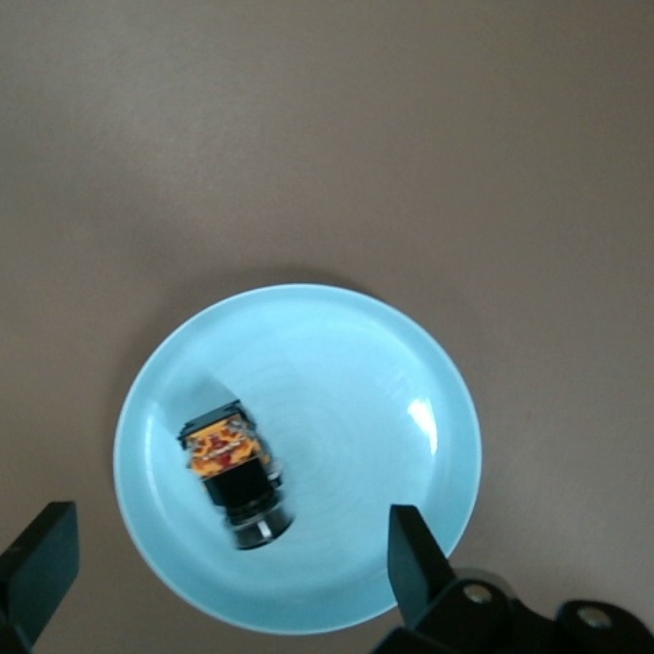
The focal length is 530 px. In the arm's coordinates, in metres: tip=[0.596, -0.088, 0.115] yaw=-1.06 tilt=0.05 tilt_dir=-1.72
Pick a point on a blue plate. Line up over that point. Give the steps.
Blue plate: at (357, 401)
Going straight down, the gripper lands at: (237, 439)
Gap right in the image: about 0.063 m
Gap up in the image: about 0.012 m
Image right, in the arm's axes = (cos(yaw), sin(yaw)) = (cos(-1.06), sin(-1.06)) = (0.489, -0.872)
Image up, in the arm's axes = (-sin(yaw), cos(yaw)) = (0.872, 0.489)
Move = gap right * image right + gap up * image up = 0.063 * (0.489, -0.872) + 0.012 * (0.872, 0.489) = (0.041, -0.049) m
New position = tip + move = (0.596, -0.088) + (0.041, -0.049) = (0.637, -0.137) m
Length of the move = sqrt(0.041^2 + (-0.049)^2) = 0.064 m
Lined up before the move (within 0.02 m)? 0.064 >= 0.02, so no
